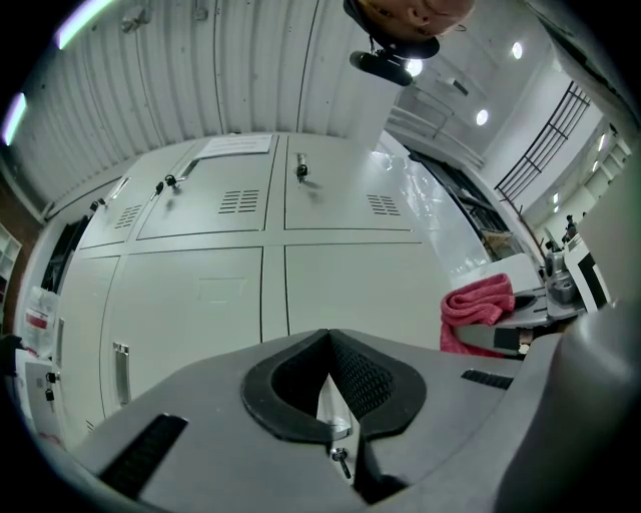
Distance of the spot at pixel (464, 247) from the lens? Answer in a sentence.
The depth is 44.4 cm.
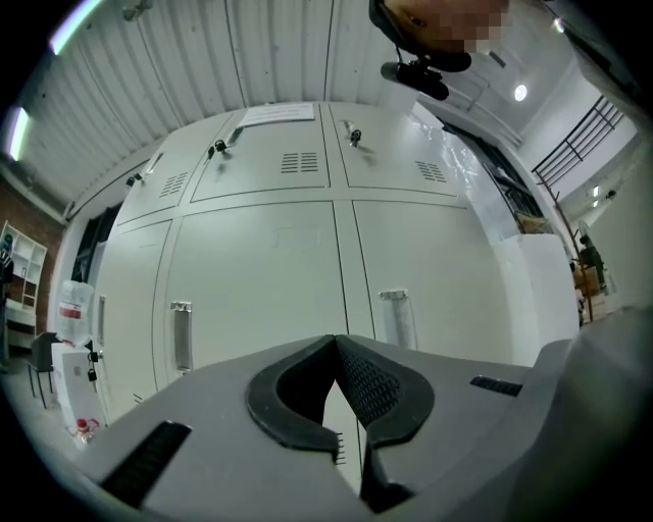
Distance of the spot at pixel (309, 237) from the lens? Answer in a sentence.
The depth is 20.5 cm.
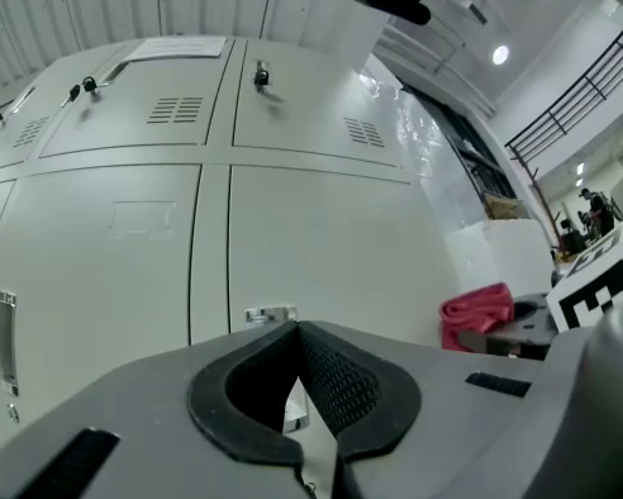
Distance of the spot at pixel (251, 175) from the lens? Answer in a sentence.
The depth is 18.4 cm.
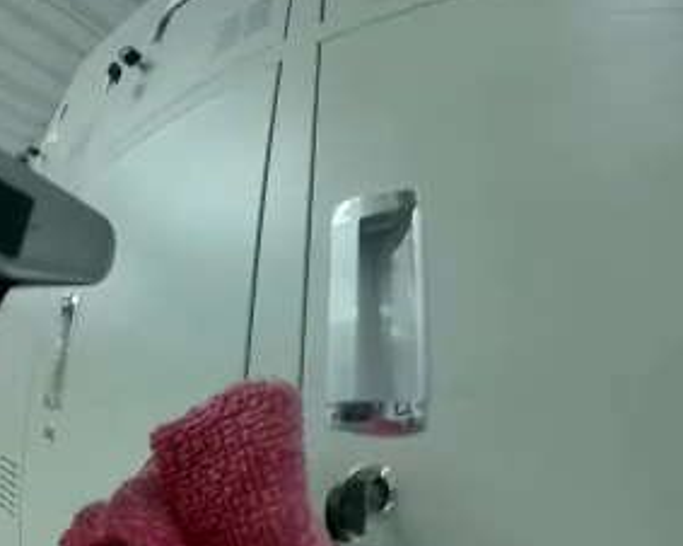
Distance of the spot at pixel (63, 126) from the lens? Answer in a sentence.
The depth is 52.7 cm.
